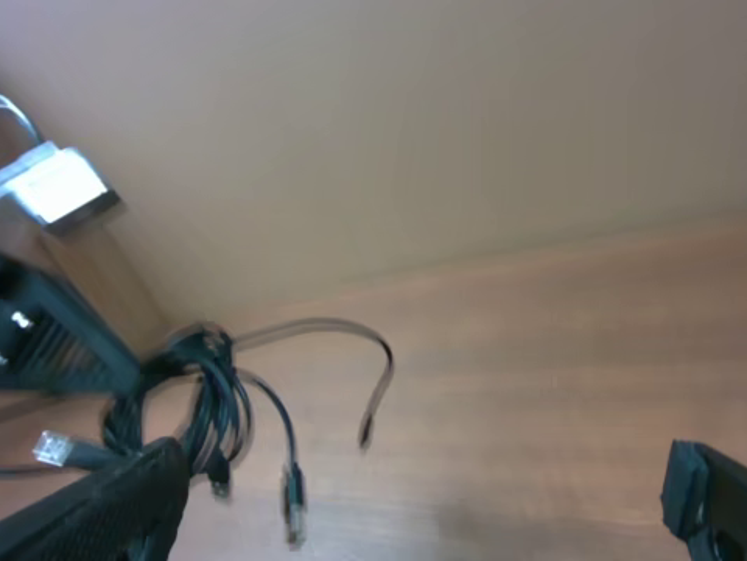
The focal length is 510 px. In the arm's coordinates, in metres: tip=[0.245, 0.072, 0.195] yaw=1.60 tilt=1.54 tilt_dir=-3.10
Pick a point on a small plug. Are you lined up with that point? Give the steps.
Small plug: at (299, 535)
Spot straight below the gripper: below the picture
Error right in the picture ~ -0.195 m
Error up in the picture ~ 0.183 m
Picture right, in the arm's axes = (cos(yaw), sin(yaw)) = (cos(1.60), sin(1.60)) = (-0.029, 1.000)
Picture up, in the arm's axes = (-sin(yaw), cos(yaw)) = (-1.000, -0.029)
Move = error right * picture right + error up * picture up = -0.195 * (-0.029, 1.000) + 0.183 * (-1.000, -0.029) = (-0.177, -0.200) m
New position = tip + move = (0.245, 0.072) + (-0.177, -0.200) = (0.068, -0.128) m
Distance to move = sqrt((-0.177)**2 + (-0.200)**2) = 0.267 m
Lined up (within 0.02 m)? 0.267 >= 0.02, so no
